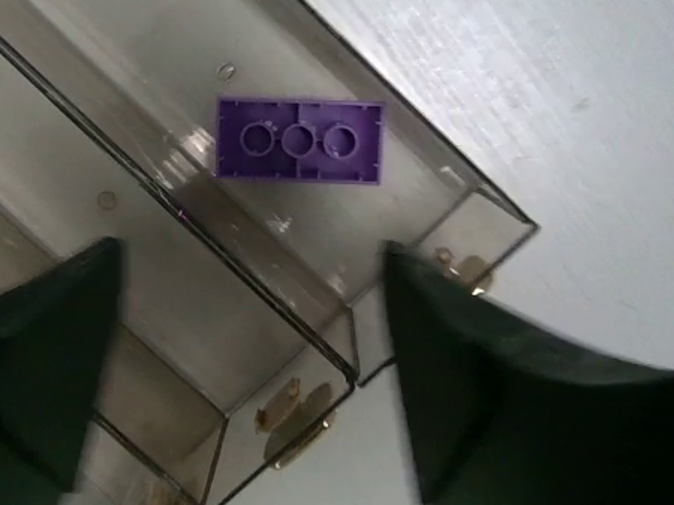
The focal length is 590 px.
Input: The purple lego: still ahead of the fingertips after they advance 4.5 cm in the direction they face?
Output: yes
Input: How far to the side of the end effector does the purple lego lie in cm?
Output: 2.6 to the right
